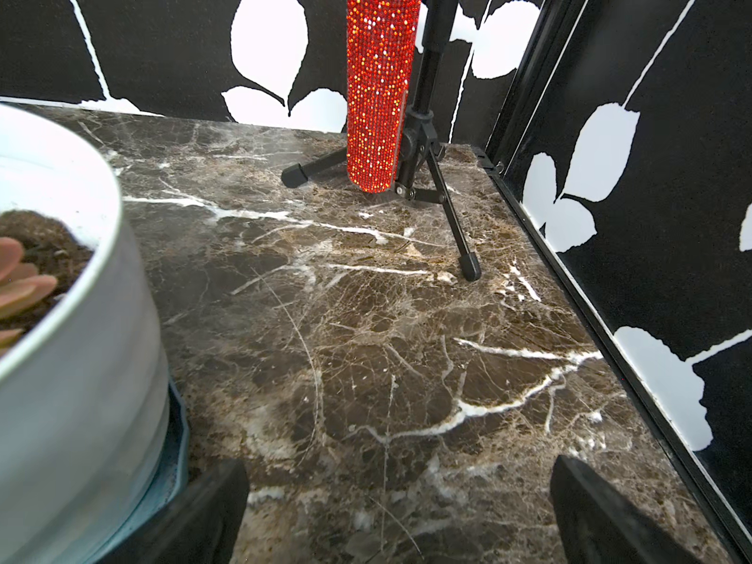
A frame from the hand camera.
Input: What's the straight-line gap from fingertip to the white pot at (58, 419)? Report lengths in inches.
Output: 3.2
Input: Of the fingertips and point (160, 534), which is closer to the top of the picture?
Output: the fingertips
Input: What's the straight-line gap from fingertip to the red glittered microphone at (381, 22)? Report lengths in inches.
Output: 7.4
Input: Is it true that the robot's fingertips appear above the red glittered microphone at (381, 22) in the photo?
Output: no
